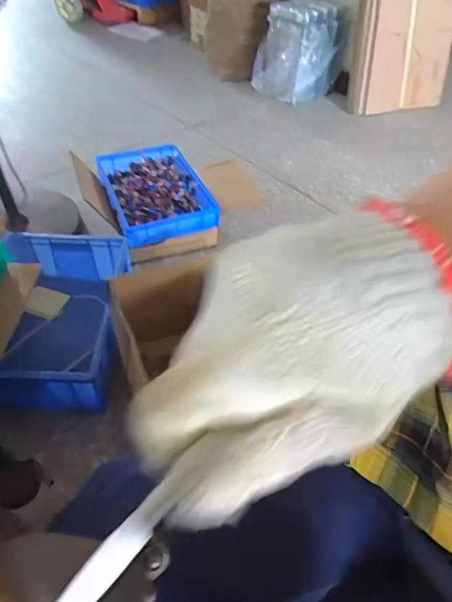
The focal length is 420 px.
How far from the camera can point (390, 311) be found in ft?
0.47

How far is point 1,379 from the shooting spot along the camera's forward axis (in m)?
0.89

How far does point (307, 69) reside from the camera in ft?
6.70

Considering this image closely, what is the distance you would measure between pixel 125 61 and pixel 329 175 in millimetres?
1460

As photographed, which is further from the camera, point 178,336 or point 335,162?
point 335,162

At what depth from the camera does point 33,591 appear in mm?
125

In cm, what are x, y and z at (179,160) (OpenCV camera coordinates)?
(-15.6, -46.7, 141.3)

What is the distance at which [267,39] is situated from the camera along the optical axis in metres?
2.02

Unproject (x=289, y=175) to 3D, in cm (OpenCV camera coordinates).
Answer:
(27.5, -54.9, 184.7)

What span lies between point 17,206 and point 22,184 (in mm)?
75

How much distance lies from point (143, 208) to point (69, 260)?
0.861 ft

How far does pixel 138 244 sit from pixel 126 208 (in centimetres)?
12.9

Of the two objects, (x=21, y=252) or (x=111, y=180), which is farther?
(x=111, y=180)

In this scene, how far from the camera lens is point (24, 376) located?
88.4cm

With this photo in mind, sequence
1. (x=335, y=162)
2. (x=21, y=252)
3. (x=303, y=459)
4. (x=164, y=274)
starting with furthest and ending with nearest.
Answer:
(x=335, y=162) > (x=21, y=252) > (x=164, y=274) > (x=303, y=459)

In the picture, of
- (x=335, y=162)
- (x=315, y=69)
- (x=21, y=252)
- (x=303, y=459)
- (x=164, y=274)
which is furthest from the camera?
(x=315, y=69)

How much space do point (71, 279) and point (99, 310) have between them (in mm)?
124

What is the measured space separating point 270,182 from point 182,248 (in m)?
0.55

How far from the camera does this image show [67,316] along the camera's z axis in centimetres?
122.4

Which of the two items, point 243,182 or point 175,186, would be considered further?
point 243,182

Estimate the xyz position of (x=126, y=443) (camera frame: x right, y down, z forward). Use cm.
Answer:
(-23.5, 33.6, 100.3)

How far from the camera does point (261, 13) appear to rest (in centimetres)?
187.3

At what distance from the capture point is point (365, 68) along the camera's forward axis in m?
2.20
